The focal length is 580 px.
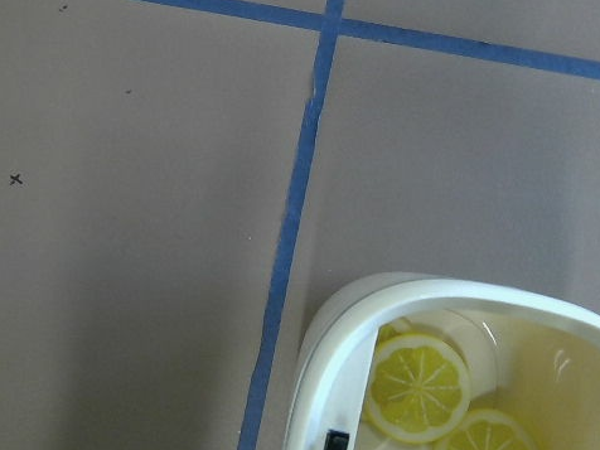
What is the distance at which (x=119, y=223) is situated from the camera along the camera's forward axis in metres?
0.339

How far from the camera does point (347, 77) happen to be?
0.343 meters

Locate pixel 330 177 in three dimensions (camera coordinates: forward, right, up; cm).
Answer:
(34.2, 1.8, 2.8)

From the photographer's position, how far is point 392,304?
20.6 cm

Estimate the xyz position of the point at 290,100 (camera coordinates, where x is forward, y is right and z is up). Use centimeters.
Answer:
(34.2, -0.6, 7.3)

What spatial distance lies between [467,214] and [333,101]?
0.333 feet

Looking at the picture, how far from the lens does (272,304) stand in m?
0.340

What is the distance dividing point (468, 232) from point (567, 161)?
70mm

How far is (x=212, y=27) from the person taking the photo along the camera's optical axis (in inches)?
13.48

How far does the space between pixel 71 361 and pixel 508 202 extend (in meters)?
0.271

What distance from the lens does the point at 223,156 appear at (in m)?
0.341

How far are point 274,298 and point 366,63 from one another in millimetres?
147

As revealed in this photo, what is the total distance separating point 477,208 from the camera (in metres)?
0.343

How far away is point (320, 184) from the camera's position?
342 mm

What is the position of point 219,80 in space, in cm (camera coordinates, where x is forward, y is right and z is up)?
(34.2, -4.7, 8.6)

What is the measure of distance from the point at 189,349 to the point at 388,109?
183mm

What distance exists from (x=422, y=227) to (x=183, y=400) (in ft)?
0.563

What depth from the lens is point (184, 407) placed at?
0.338 m
